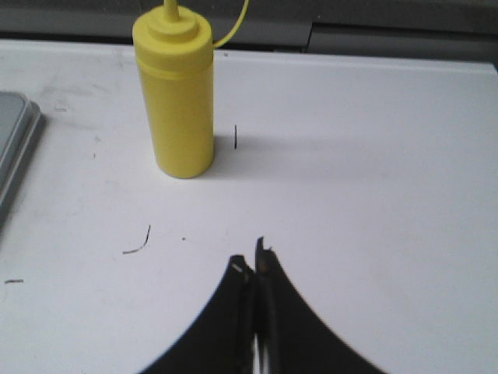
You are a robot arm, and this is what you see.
* **shift to point the jaws at the yellow seasoning bottle (meters; use signs: + is left and up):** [0.06, 0.07]
* **range to the yellow seasoning bottle (meters):** 0.28
